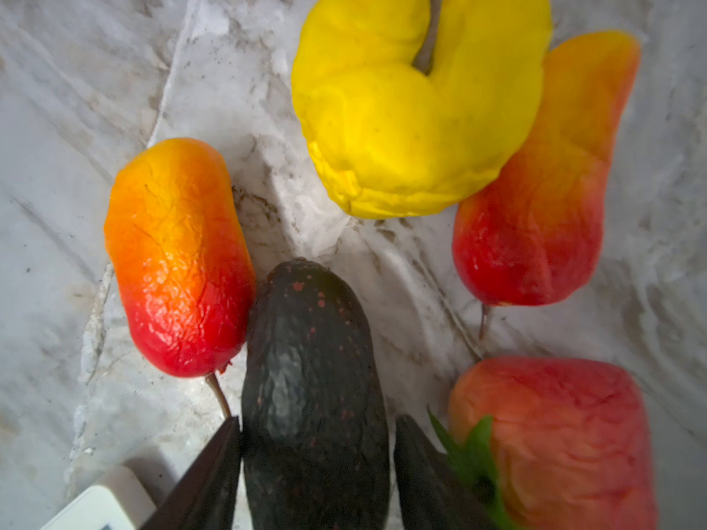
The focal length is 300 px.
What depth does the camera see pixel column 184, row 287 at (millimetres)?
Roughly 86 mm

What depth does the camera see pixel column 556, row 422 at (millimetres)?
Roughly 89 mm

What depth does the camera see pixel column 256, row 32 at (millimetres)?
Roughly 128 mm

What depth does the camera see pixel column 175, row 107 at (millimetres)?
Roughly 126 mm

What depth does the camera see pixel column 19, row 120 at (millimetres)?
Roughly 122 mm

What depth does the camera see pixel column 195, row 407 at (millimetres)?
Roughly 124 mm

